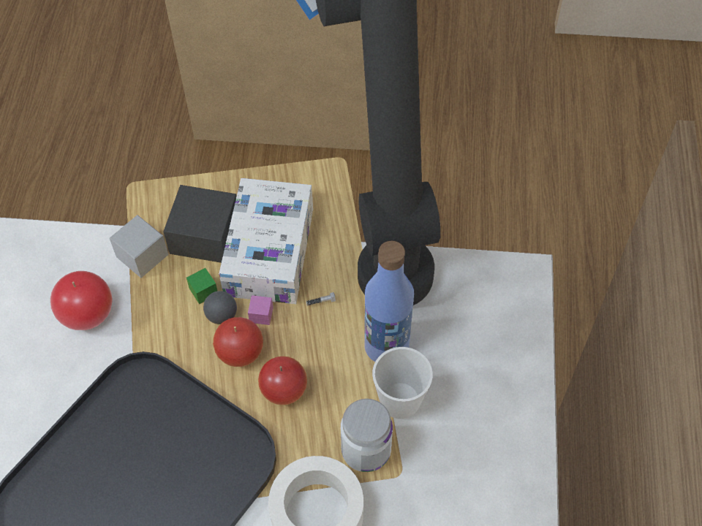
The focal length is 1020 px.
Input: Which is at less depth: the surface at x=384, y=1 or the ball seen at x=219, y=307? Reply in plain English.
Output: The surface at x=384, y=1 is in front.
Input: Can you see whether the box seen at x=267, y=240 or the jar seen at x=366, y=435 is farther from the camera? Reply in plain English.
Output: The box.
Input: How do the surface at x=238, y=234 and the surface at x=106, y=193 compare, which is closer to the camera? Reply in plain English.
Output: The surface at x=238, y=234 is closer.
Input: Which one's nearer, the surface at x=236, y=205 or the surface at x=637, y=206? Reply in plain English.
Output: The surface at x=236, y=205 is in front.
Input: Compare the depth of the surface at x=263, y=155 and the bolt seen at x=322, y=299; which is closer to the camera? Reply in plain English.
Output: That's the bolt seen at x=322, y=299.
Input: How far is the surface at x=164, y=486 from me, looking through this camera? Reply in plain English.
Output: Approximately 1.26 metres.
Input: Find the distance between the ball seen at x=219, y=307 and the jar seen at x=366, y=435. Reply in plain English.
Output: ~0.28 metres
